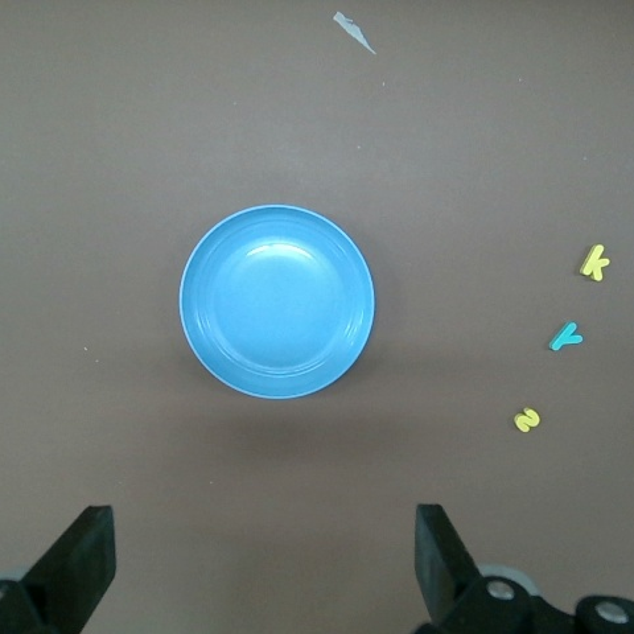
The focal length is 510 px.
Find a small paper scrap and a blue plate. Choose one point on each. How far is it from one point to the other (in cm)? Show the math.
Small paper scrap: pixel (349, 25), depth ≈ 50.4 cm
Blue plate: pixel (275, 287), depth ≈ 53.7 cm
Difference across the image ≈ 26.8 cm
Depth difference = 53.7 - 50.4 = 3.3 cm
Total distance = √(difference across the image² + depth difference²) = √(26.8² + 3.3²) = 27.0 cm
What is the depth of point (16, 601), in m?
0.101
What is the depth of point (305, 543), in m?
0.582
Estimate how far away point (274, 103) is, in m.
0.516
